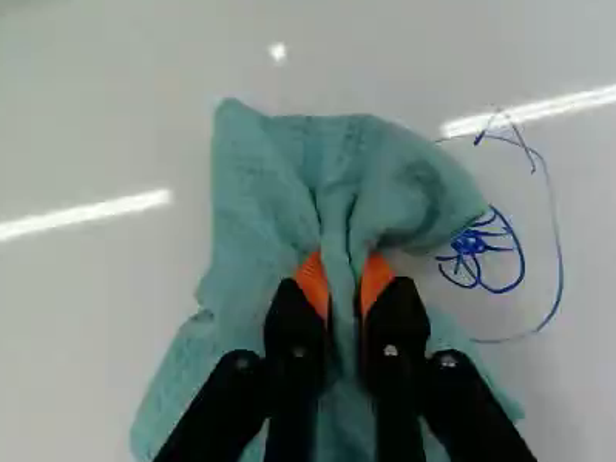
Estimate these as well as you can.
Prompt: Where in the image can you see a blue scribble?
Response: x=485, y=252

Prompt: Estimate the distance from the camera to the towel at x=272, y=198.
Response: 0.200m.

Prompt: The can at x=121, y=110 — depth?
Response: Not found.

